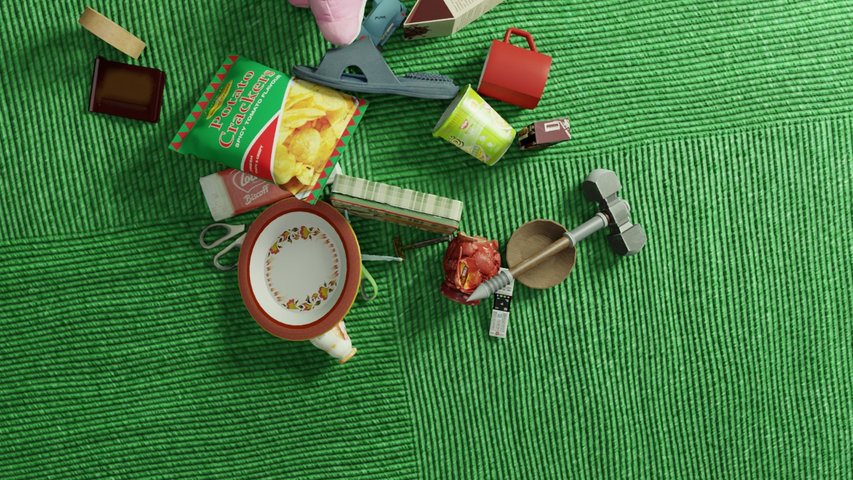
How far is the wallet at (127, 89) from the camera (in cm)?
99.9
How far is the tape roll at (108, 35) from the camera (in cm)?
95.3
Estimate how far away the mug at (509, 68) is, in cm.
97.6
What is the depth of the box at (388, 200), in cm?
97.1
